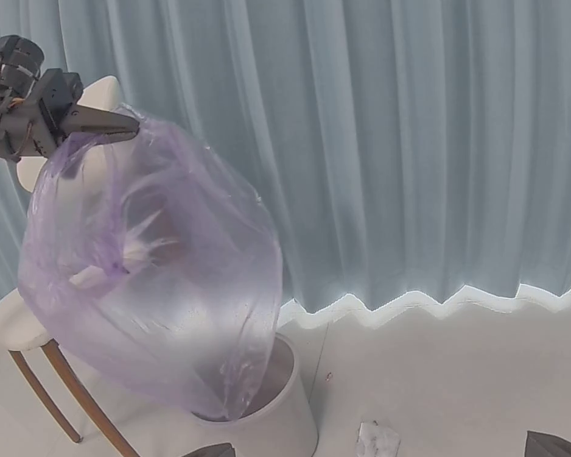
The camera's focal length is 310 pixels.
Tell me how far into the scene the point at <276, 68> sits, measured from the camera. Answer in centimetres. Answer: Around 78.2 centimetres
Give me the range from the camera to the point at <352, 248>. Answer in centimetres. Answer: Around 89.0 centimetres
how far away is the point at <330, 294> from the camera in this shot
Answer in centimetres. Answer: Around 98.4 centimetres
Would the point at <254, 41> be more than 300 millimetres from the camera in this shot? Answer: Yes
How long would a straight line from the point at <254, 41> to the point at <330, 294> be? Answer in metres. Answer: Around 0.737 metres
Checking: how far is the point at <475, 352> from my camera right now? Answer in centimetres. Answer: Around 66.7 centimetres
